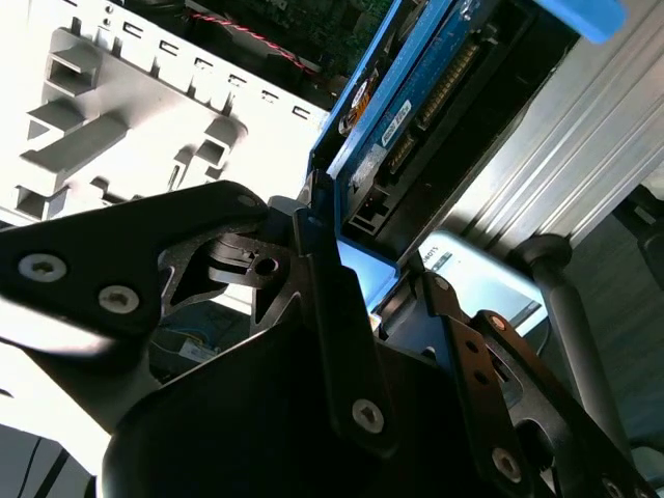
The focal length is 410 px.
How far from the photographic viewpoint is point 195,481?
0.176ft

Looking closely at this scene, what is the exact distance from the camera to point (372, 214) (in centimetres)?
13.5

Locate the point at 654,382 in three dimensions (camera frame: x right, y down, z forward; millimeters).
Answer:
(1501, 629, 1883)

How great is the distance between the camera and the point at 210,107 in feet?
1.43

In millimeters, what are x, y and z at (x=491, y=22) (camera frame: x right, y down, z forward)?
(43, -59, 107)

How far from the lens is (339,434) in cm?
6.2

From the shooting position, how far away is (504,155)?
460 millimetres

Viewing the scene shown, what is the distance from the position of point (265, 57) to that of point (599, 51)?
1.126ft

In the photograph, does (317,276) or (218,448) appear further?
(317,276)

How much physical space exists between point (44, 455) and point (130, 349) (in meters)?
1.20

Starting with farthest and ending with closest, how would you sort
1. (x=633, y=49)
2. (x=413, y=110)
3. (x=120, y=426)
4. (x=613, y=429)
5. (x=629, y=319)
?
(x=629, y=319), (x=613, y=429), (x=633, y=49), (x=413, y=110), (x=120, y=426)

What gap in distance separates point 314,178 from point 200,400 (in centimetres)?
9.9

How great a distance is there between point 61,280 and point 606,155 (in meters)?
0.54

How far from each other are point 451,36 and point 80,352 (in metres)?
0.12

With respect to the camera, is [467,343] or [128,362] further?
[467,343]

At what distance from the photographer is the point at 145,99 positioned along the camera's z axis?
1.402 ft

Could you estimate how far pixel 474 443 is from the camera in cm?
7.3

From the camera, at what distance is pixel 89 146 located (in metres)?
0.39

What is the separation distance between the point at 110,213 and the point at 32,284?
0.075 feet

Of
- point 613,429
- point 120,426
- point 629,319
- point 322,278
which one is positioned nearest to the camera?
point 120,426

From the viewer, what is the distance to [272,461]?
60 millimetres

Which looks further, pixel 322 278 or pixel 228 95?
pixel 228 95

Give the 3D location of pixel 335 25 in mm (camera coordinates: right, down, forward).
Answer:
(5, -204, 376)
